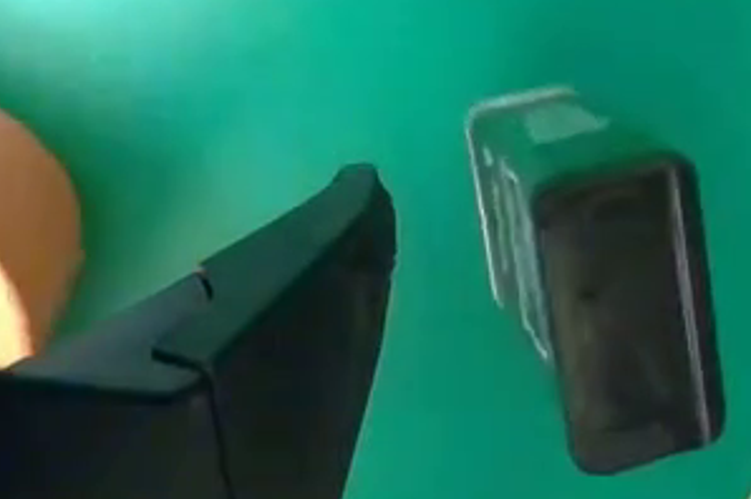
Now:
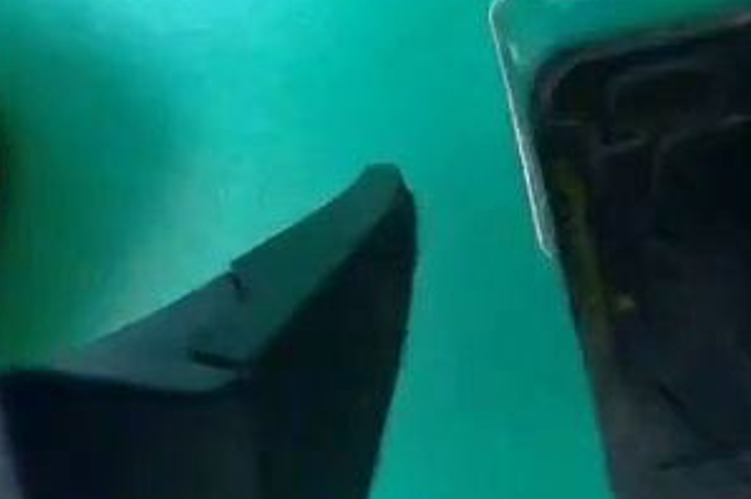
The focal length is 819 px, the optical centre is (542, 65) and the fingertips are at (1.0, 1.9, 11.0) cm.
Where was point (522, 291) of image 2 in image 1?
[476, 325]
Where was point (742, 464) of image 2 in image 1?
[652, 432]
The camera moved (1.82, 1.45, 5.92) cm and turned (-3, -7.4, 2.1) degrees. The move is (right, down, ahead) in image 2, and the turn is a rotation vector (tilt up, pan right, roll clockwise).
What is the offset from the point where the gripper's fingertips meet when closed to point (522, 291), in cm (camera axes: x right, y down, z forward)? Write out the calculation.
In image 1: (476, 325)
Lens distortion: small
Corrected for the turn = (476, 325) rotated by (3, 7.4, -2.1) degrees = (591, 278)
Shift in x = 591 - 522 = 69 px
Pixels from centre = 591 - 542 = 49 px
Depth = (focal length * move right - pixels from centre * move ahead) / shift = (819 * 1.82 - 49 * 5.92) / 69 = (1490.58 - 290.08) / 69 = 1200.5 / 69 = 17.4 cm
Right of the camera = (x - centre x) * depth / focal length = (522 - 542) * 17.4 / 819 = -0.4 cm
Down from the camera = (y - centre y) * depth / focal length = (291 - 65) * 17.4 / 819 = 4.8 cm
From the fingertips = (right, down, depth) - fingertips = (-0.4, 4.8, 17.4) - (1.0, 1.9, 11.0) = (-1.4, 2.9, 6.4) cm
Between the fingers? no
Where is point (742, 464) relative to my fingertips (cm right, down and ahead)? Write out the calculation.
In image 1: (652, 432)
Lens distortion: small
Corrected for the turn = (652, 432) rotated by (3, 7.4, -2.1) degrees = (771, 384)
Shift in y = 384 - 464 = -80 px
Pixels from centre = 384 - 65 = 319 px
Depth = (focal length * move down - pixels from centre * move ahead) / shift = (819 * 1.45 - 319 * 5.92) / (-80) = (1187.55 - 1888.48) / (-80) = -700.93 / (-80) = 8.8 cm
Right of the camera = (x - centre x) * depth / focal length = (742 - 542) * 8.8 / 819 = 2.1 cm
Down from the camera = (y - centre y) * depth / focal length = (464 - 65) * 8.8 / 819 = 4.3 cm
From the fingertips = (right, down, depth) - fingertips = (2.1, 4.3, 8.8) - (1.0, 1.9, 11.0) = (1.1, 2.4, -2.2) cm
Between the fingers? maybe
